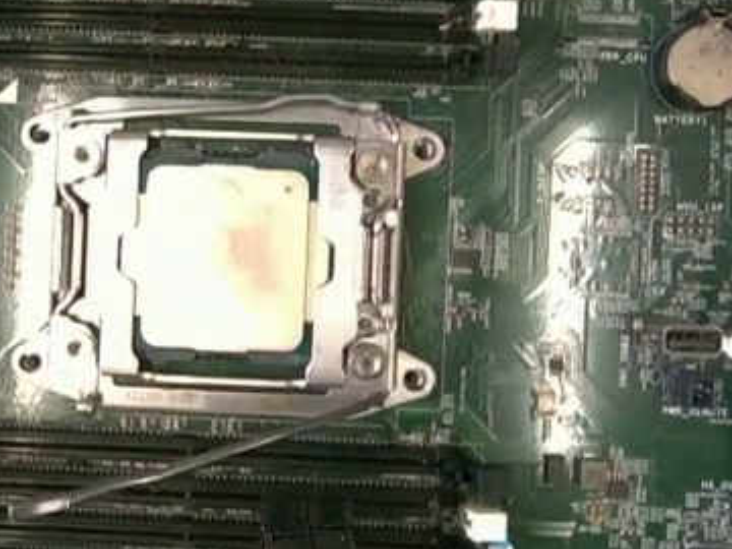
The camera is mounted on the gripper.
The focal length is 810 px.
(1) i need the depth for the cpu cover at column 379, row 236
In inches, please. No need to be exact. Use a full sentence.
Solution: The z-distance from the camera to the cpu cover at column 379, row 236 is 8 in.
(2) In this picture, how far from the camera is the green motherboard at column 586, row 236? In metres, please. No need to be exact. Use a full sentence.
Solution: From the viewpoint of this photo, the green motherboard at column 586, row 236 is 0.21 m away.
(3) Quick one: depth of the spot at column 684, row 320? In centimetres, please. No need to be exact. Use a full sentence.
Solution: Relative to the camera, the spot at column 684, row 320 sits at a depth of 21 cm.
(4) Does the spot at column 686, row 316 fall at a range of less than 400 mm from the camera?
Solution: yes
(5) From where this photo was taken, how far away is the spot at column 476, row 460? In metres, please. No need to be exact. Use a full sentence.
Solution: Relative to the camera, the spot at column 476, row 460 sits at a depth of 0.20 m.
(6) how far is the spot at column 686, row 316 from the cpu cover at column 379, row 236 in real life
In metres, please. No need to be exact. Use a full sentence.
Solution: The Euclidean distance from the cpu cover at column 379, row 236 to the spot at column 686, row 316 measures 0.08 m.
